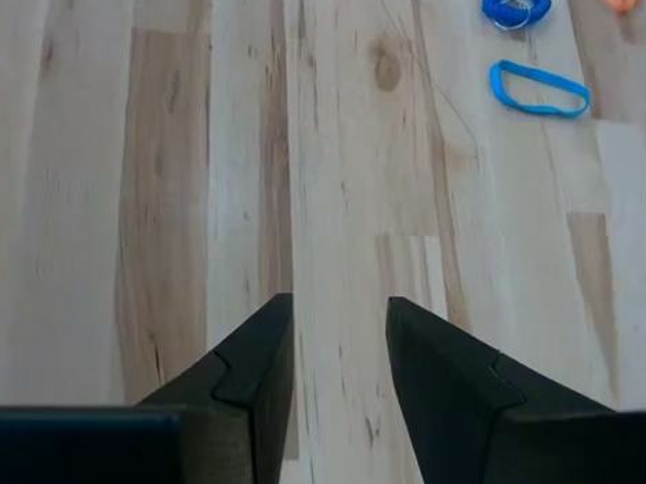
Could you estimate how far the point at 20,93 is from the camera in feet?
0.715

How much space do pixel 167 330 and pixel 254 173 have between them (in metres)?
0.094

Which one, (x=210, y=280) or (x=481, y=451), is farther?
(x=210, y=280)

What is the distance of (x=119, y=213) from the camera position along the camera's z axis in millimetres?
218

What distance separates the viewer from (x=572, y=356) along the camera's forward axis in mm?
271

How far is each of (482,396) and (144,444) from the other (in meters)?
0.047

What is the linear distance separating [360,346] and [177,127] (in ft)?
0.501

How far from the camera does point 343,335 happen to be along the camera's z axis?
234 mm

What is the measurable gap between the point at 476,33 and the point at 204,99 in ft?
0.645

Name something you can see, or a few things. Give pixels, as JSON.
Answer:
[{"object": "blue coil", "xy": [518, 10]}]

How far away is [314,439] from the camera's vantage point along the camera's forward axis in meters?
0.217

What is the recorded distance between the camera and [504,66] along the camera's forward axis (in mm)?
309

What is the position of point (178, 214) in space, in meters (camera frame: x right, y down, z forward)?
(-0.074, -0.014, 0.226)

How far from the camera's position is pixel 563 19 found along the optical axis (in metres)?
0.343

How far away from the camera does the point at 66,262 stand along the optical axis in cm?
20.5

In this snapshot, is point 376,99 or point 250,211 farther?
point 376,99

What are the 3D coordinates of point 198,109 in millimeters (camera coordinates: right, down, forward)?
(-69, -73, 243)

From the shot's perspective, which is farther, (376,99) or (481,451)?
(376,99)
